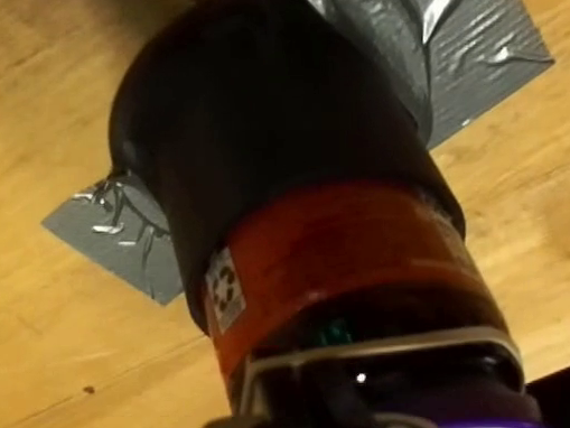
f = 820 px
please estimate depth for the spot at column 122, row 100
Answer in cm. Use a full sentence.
The camera sees the spot at column 122, row 100 at a depth of 25.7 centimeters.

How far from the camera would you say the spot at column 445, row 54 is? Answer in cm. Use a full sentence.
Along the camera's viewing axis, the spot at column 445, row 54 is 28.3 centimeters out.

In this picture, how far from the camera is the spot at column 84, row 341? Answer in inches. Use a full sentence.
From where the picture was taken, the spot at column 84, row 341 is about 13.5 inches away.

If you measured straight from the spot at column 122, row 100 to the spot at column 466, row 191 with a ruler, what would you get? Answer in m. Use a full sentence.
Measured in 3D, the distance from the spot at column 122, row 100 to the spot at column 466, row 191 is 0.145 meters.

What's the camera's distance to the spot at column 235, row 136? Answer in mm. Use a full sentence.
From the lens, the spot at column 235, row 136 is about 227 millimeters away.

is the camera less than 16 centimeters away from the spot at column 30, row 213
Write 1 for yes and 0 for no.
0

